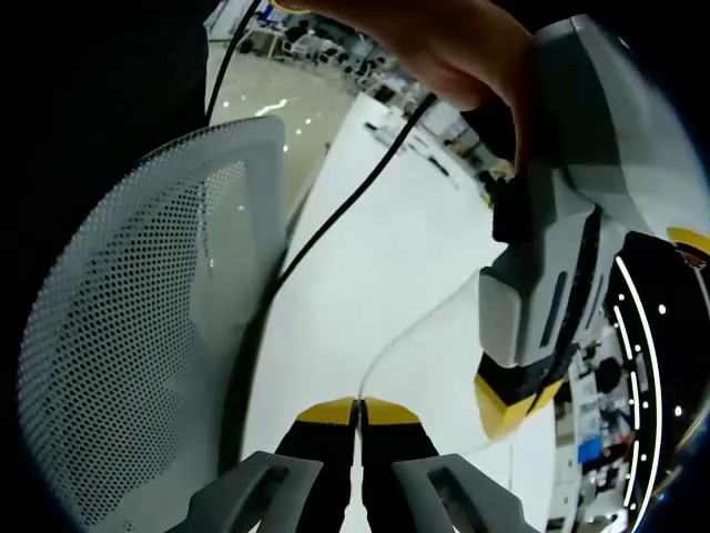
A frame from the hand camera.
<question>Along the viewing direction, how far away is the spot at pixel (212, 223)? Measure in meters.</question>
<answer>Around 0.156 m</answer>
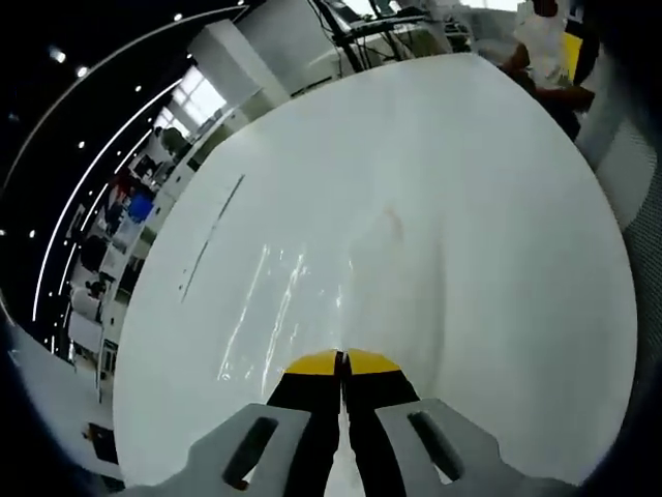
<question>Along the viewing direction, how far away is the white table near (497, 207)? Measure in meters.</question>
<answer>Around 0.150 m</answer>
